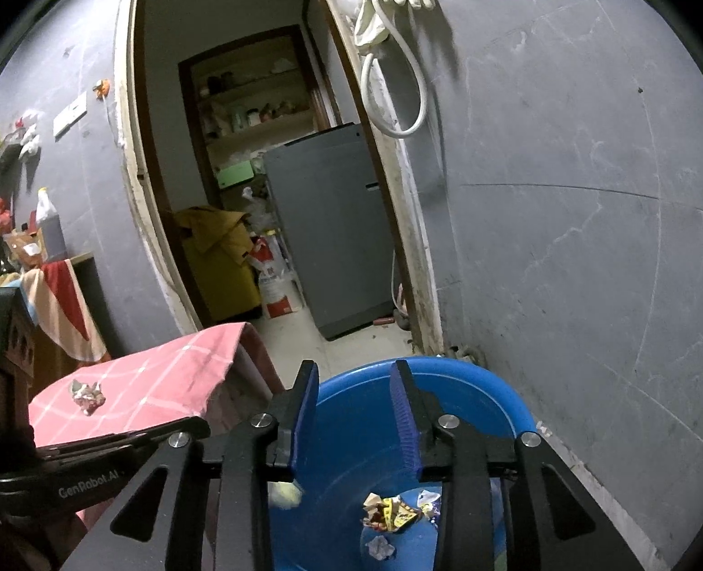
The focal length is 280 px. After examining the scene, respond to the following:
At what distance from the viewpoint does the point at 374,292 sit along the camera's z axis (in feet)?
3.91

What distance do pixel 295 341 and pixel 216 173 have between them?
1.23 meters

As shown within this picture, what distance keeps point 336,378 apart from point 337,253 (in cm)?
81.9

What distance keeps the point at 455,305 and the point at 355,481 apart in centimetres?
65.2

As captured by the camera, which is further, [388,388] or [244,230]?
[244,230]

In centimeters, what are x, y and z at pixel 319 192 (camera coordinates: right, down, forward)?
(-12.3, -35.6, 102.4)

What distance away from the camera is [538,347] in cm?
51.9

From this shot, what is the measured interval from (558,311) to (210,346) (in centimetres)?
59.1

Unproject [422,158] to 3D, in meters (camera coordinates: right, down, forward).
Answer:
(0.194, -0.350, 0.693)

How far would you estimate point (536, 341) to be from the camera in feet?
1.70

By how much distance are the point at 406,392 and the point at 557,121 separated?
469 mm

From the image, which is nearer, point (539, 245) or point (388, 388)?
point (388, 388)

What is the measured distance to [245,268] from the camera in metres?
1.58

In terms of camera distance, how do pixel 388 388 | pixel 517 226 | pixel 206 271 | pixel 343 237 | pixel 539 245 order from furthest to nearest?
pixel 206 271 → pixel 343 237 → pixel 517 226 → pixel 539 245 → pixel 388 388

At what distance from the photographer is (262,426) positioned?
0.239 feet

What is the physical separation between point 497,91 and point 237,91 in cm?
189.8

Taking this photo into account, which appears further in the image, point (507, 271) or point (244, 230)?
point (244, 230)

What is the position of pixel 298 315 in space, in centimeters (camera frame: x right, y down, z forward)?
(-30.3, 17.2, 157.6)

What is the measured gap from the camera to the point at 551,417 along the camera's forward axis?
0.49 metres

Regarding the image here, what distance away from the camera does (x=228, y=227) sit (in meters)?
1.48

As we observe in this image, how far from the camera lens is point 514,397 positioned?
0.650 feet

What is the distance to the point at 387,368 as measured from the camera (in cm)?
31.3

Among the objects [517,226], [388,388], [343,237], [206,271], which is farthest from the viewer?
[206,271]
